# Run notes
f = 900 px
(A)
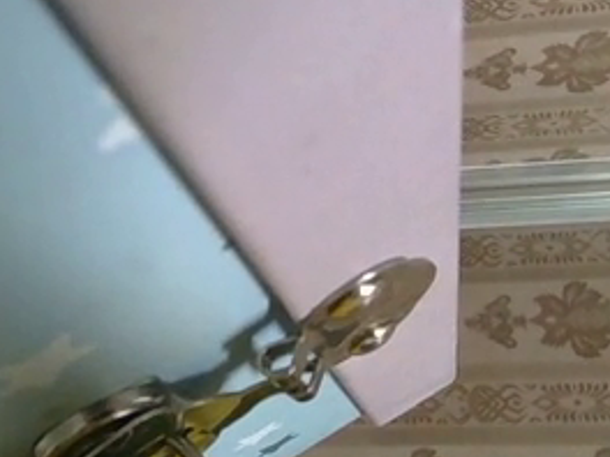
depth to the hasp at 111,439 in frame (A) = 7.6cm
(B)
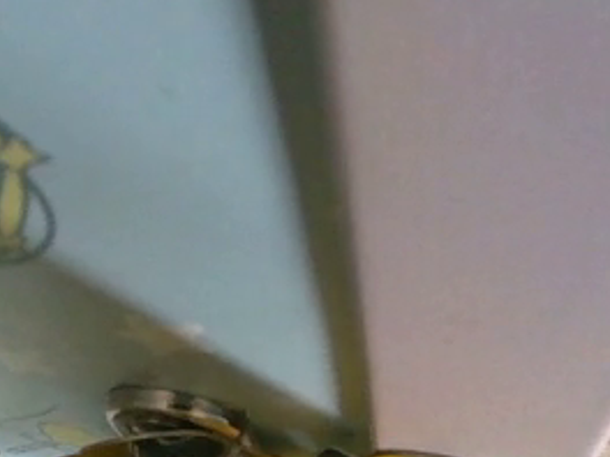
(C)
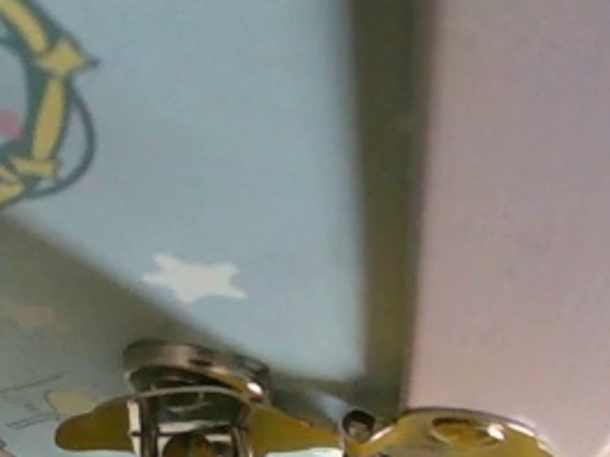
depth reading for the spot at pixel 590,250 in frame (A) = 81.2cm
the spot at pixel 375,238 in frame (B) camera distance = 5.5cm
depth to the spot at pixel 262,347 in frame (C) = 7.0cm
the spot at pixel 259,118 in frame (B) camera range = 4.7cm
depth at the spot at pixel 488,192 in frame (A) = 82.6cm
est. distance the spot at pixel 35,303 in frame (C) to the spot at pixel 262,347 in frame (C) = 1.8cm
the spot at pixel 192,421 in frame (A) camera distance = 8.1cm
